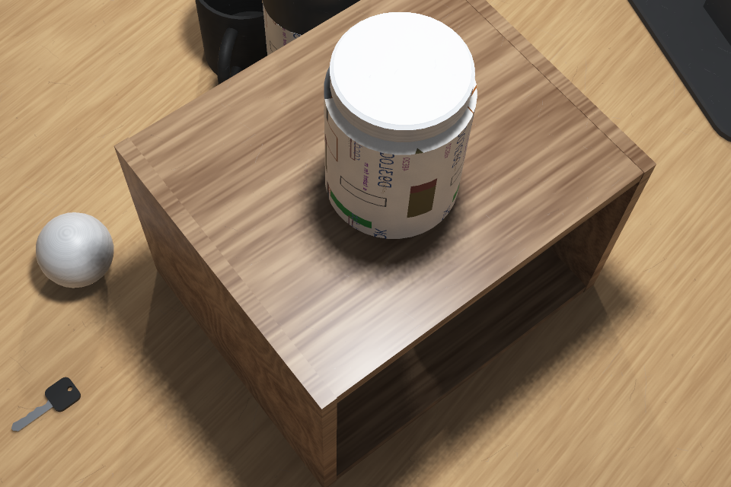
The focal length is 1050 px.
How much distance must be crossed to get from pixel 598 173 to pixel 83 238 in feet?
1.214

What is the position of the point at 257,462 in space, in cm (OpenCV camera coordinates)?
(-7.7, 15.6, 75.0)

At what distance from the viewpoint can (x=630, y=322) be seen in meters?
0.807

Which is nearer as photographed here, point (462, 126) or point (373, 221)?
point (462, 126)

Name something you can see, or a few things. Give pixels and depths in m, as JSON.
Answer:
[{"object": "key", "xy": [55, 400], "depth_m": 0.763}]

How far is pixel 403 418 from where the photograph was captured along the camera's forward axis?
0.756 meters

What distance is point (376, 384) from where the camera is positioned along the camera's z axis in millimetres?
767

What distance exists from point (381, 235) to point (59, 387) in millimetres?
295

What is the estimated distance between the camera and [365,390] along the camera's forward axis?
765 mm

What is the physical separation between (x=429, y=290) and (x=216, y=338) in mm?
206

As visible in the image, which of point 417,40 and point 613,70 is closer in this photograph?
point 417,40

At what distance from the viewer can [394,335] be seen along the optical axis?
0.603 meters

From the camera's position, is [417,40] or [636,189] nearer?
[417,40]

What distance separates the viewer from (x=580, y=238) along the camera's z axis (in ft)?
2.535

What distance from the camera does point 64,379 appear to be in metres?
0.771

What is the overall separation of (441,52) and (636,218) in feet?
1.180

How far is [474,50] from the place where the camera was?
2.288ft

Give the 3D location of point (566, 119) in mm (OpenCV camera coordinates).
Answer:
(129, -79, 674)
